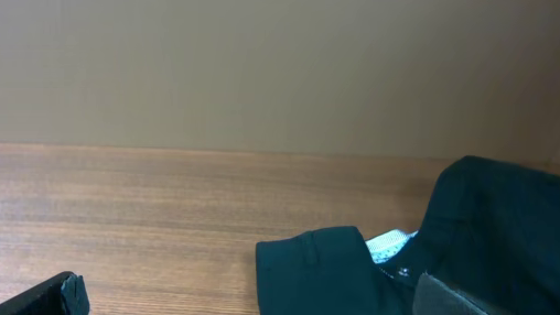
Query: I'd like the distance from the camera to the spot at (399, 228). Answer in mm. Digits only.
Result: 450
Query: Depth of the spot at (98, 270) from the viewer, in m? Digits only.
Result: 0.344
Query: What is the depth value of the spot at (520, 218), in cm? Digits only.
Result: 33.3
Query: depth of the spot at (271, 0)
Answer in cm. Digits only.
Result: 51.4
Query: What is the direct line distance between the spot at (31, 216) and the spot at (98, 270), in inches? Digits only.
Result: 5.9
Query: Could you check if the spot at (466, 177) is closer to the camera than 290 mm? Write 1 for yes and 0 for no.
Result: 0
